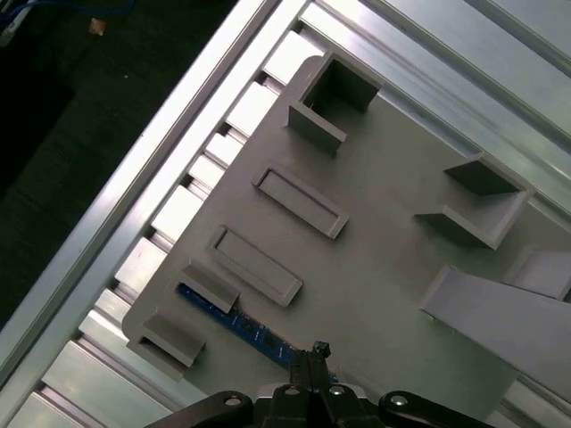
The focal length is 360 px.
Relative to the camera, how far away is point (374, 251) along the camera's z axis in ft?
0.699

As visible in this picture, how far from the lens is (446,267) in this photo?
0.696ft

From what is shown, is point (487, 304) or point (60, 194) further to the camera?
point (60, 194)

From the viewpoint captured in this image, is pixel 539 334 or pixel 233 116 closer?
pixel 539 334

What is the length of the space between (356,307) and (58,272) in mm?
186

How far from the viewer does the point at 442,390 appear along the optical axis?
8.45 inches

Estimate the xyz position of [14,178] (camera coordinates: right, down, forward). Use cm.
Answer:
(-80.2, -11.9, 103.9)

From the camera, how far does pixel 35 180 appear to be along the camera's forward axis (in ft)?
3.417

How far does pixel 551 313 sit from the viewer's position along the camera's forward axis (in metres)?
0.122

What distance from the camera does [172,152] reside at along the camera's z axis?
22.0 cm

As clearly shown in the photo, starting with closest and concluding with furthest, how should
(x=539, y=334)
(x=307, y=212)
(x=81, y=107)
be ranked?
(x=539, y=334), (x=307, y=212), (x=81, y=107)

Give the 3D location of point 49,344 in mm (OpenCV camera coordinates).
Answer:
(-147, 79, 219)

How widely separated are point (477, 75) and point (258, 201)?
158mm

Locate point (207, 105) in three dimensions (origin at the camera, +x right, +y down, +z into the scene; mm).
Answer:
(-48, -71, 220)

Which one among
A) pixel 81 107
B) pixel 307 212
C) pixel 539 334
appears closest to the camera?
pixel 539 334

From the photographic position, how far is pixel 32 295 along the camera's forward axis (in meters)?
0.219

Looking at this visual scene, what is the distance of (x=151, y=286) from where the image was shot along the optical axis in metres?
0.214

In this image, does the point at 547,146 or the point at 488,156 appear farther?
the point at 547,146

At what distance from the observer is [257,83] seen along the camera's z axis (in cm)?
22.0

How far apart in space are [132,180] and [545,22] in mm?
276

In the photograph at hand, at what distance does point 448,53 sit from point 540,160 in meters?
0.089

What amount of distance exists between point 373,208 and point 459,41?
11.9cm

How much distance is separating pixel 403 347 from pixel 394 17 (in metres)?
0.206
